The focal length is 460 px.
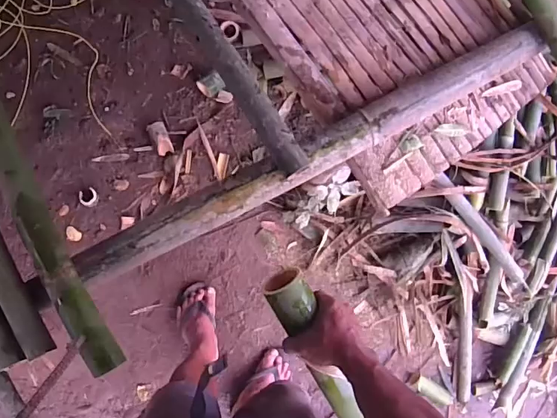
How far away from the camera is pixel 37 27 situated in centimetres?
127.1

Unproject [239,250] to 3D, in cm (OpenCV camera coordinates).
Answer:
(-10.8, 11.6, 128.3)

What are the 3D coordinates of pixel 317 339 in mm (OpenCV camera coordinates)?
(54, 168, 577)

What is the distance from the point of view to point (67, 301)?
60.4cm

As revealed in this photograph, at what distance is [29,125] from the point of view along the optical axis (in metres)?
1.218

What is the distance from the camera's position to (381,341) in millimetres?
1309

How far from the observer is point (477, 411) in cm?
130.2

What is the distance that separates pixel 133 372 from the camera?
120.8cm

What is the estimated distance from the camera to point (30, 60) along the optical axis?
1254mm

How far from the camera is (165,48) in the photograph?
4.262 ft

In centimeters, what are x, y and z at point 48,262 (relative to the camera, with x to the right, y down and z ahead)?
(-33.1, 8.3, 60.5)

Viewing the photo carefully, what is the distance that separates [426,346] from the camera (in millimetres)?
1321
